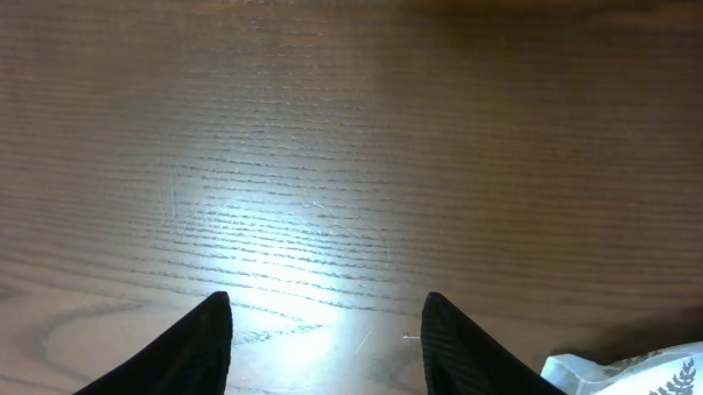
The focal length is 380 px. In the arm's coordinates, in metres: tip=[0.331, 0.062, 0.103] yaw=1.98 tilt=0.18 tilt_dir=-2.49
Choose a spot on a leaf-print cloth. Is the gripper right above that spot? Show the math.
Leaf-print cloth: at (658, 373)
Spot straight below the gripper: (336, 195)
Offset right in the image ≈ 0.176 m
Offset up in the image ≈ -0.092 m
Image right, in the arm's axes = (cos(yaw), sin(yaw)) = (cos(1.98), sin(1.98)) = (-0.398, 0.917)
Image up, in the arm's axes = (-sin(yaw), cos(yaw)) = (-0.917, -0.398)
Move = offset right × image right + offset up × image up = 0.176 × (-0.398, 0.917) + (-0.092) × (-0.917, -0.398) = (0.014, 0.198) m
Target = tip + move = (0.331, 0.062) + (0.014, 0.198) = (0.345, 0.260) m
Distance to move = √(0.014² + 0.198²) = 0.198 m
Lined up (within 0.02 m)? 0.198 ≥ 0.02, so no
